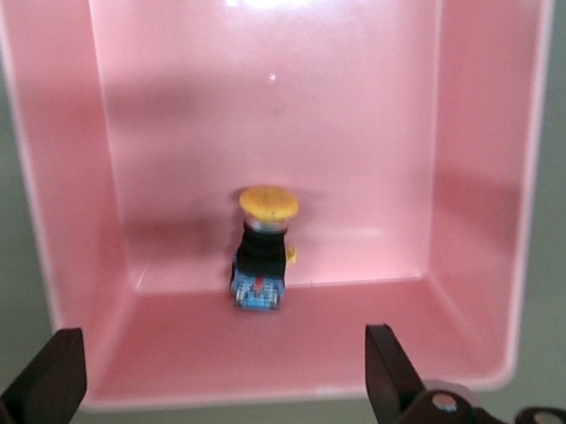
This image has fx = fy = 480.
How far do the fingertips need to slide left or right to match up with the button at x=264, y=249? A rough figure will do. Tell me briefly.
Answer: 17 mm to the right, approximately.
How far forward, along the gripper's axis, is the button at x=264, y=249 from the tips of the jaws? A rough figure will do. Tell me briefly.
Answer: Roughly 145 mm.
